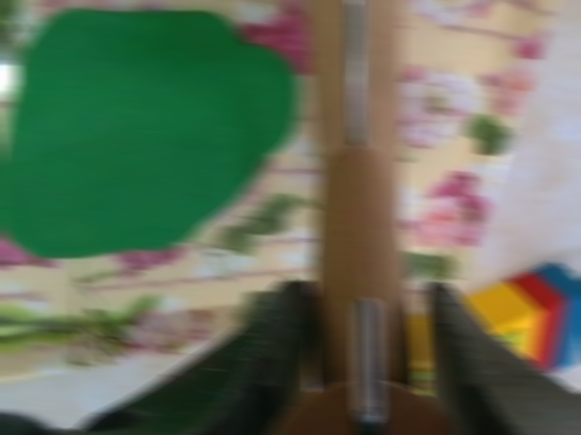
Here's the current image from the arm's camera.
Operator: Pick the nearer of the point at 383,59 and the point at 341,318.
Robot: The nearer one is the point at 341,318.
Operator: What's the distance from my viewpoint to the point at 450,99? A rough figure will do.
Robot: Approximately 28 centimeters.
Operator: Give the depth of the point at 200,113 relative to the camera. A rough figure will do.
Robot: Its depth is about 23 centimeters.
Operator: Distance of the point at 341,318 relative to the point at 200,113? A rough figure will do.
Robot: About 13 centimeters.
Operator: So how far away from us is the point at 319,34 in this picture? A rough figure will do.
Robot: Roughly 20 centimeters from the viewpoint.
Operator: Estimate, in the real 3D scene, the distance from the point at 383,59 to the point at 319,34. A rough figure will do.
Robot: Around 2 centimeters.
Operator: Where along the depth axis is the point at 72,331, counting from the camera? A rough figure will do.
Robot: The camera is 27 centimeters from the point at 72,331.
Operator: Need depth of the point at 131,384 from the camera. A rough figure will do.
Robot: I'd say 29 centimeters.
